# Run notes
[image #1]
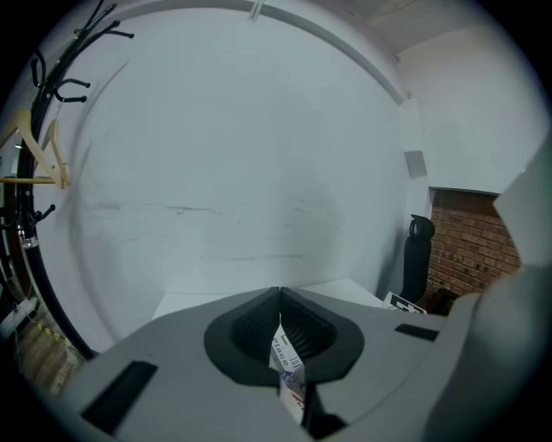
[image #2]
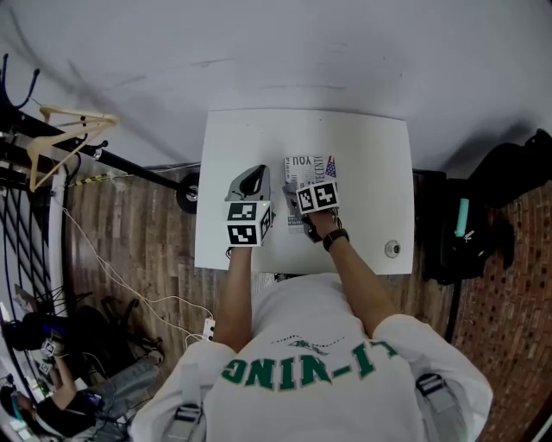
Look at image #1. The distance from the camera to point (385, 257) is 77 cm.
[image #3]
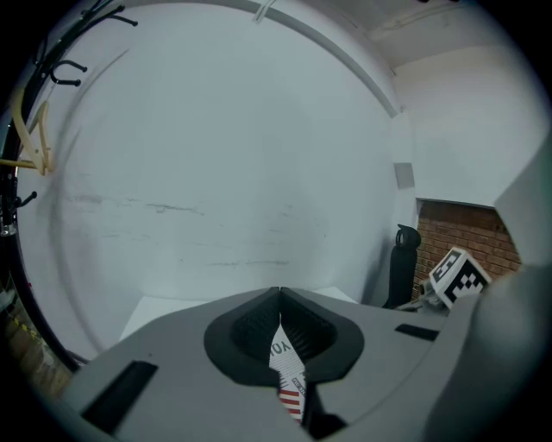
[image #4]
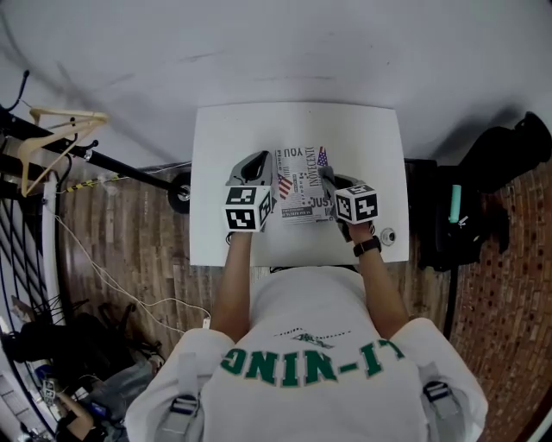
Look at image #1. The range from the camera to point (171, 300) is 31 cm.
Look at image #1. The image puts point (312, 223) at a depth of 48 cm.
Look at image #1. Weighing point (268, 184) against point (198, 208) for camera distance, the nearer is point (198, 208).
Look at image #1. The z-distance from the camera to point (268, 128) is 36 cm.
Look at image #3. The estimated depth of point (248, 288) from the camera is 41 cm.
